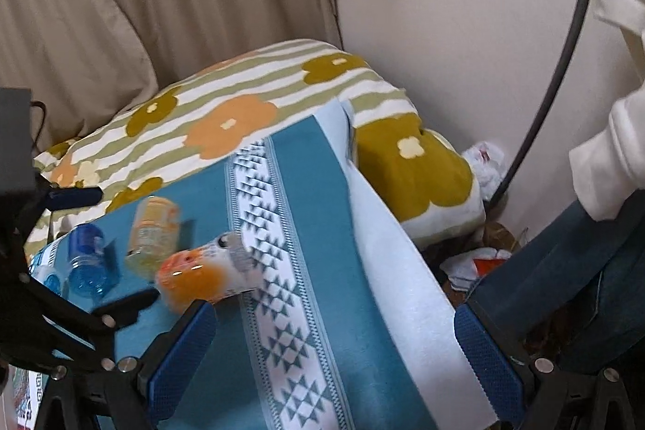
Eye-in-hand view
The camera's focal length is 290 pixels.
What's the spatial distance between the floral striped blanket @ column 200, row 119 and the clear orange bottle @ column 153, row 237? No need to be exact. about 68 centimetres
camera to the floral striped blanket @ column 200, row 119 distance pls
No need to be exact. about 79 centimetres
